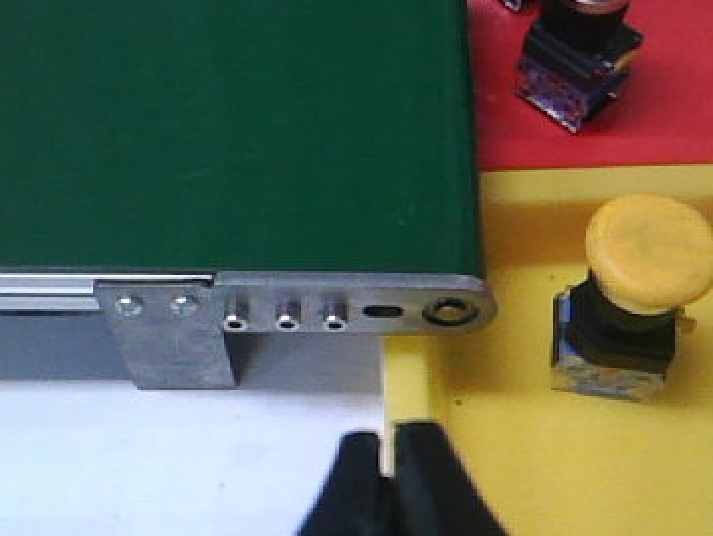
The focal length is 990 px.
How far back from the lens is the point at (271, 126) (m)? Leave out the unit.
0.310
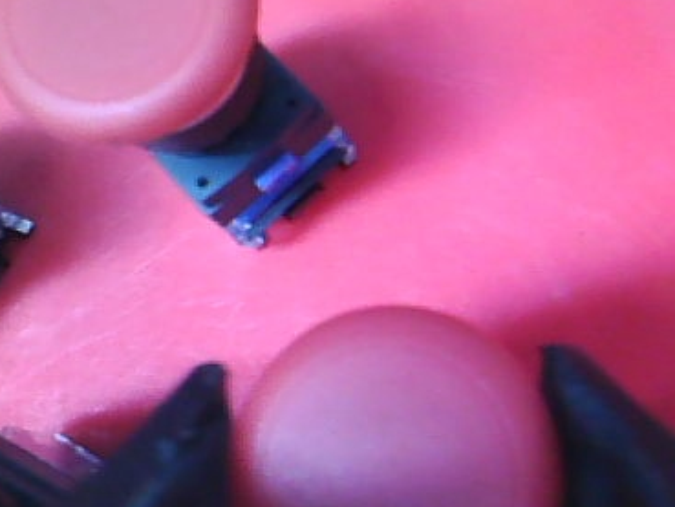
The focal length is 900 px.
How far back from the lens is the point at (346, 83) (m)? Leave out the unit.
0.200
